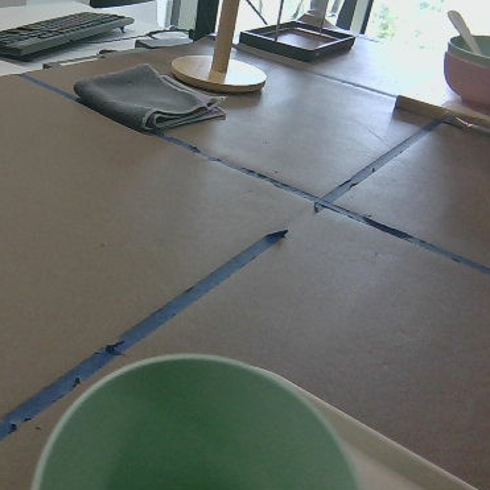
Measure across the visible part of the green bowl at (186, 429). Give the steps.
Real size ≈ 8.7 cm
Edge pixels: (54, 430), (330, 430)
Size in pixels = 330 - 54 = 276 px
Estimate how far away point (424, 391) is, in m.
0.325
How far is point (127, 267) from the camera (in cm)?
39.5
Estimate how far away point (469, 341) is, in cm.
36.9
